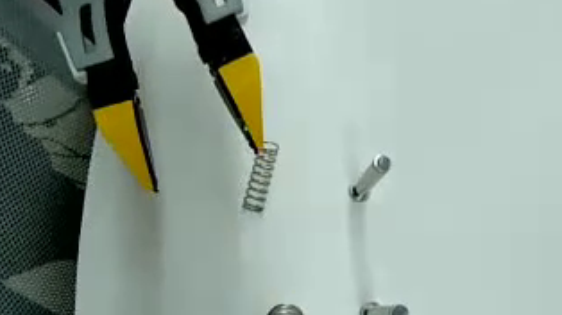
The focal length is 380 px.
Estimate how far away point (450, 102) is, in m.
0.32
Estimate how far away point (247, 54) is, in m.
0.18
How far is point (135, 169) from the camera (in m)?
0.17
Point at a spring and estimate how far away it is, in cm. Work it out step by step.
Location: (258, 183)
Opposite edges: (252, 210), (270, 142)
Apparent size = √((270 − 252)² + (210 − 142)²) = 70 px
Real size ≈ 5.2 cm
Distance from the camera = focal length × real size / apparent size = 380 × 5.2 / 70 = 28.2 cm
